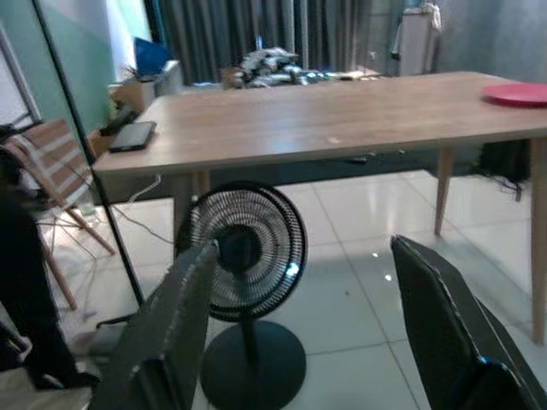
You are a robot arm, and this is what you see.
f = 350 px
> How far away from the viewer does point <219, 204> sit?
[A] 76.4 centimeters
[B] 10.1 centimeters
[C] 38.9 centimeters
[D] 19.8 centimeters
[A]
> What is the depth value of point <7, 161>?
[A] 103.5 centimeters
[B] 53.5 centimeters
[A]
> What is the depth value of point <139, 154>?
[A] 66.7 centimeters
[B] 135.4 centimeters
[A]
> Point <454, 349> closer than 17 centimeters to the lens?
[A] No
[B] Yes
[B]
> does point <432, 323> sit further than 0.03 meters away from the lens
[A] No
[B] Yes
[B]
